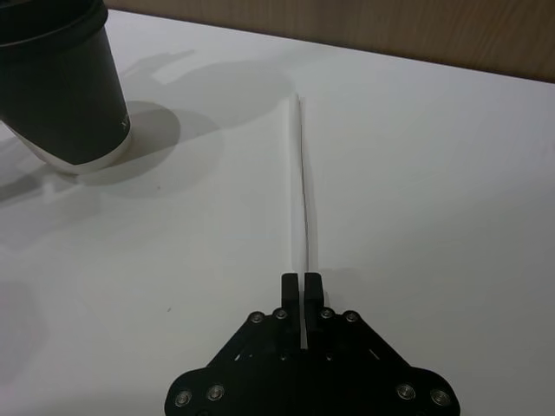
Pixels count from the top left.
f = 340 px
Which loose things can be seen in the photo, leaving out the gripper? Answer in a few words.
a dark cup and a thin white straw
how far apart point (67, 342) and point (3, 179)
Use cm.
13.4
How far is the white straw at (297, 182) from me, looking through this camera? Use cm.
22.9
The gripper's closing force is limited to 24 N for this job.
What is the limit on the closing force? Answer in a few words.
24 N
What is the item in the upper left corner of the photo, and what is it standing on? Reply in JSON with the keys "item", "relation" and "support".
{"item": "dark cup", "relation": "on", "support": "white table"}
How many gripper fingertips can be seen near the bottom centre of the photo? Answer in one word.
Two
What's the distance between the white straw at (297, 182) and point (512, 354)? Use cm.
14.9
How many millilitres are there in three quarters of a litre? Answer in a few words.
750 millilitres
